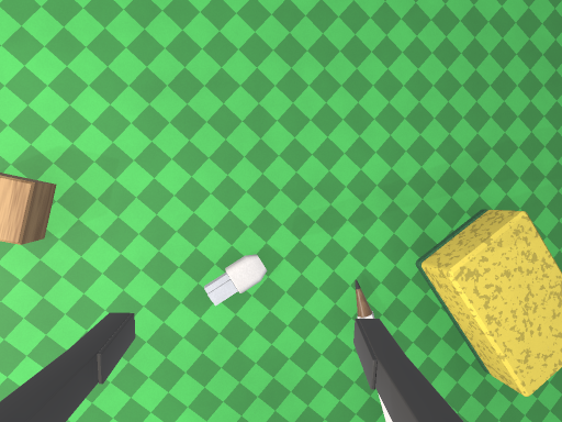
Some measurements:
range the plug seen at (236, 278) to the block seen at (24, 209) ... 10.7cm.
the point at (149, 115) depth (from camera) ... 21.8cm.
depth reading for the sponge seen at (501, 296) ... 22.2cm.
